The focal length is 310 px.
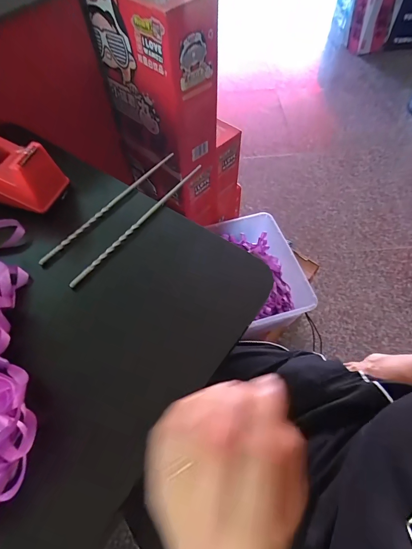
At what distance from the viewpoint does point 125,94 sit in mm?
610

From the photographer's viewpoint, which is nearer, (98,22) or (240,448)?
(240,448)

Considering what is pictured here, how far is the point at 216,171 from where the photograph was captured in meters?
0.766

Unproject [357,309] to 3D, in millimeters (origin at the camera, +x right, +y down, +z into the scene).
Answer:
(568, 132, 1162)

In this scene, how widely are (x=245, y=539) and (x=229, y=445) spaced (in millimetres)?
39

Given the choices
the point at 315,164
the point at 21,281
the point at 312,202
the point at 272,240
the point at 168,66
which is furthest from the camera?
the point at 315,164

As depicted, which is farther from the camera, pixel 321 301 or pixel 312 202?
pixel 312 202

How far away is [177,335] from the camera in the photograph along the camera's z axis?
1.150 feet

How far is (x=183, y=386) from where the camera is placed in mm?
345

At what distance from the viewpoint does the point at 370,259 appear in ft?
4.203

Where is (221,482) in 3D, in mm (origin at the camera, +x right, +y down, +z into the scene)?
(7, 95, 143)

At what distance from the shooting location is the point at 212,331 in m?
0.344

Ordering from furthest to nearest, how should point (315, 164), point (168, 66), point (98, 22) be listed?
point (315, 164)
point (98, 22)
point (168, 66)

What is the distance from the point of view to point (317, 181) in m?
1.632

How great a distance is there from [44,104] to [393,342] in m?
1.274

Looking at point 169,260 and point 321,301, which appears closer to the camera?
point 169,260

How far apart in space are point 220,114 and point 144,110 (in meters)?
1.953

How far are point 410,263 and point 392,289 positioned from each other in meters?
0.174

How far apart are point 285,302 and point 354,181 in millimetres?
1187

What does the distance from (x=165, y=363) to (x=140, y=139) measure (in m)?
0.516

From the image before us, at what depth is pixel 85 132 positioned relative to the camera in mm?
741

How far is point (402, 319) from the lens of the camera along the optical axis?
1.136 m

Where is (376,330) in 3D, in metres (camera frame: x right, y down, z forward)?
(0.610, 0.201, 1.113)
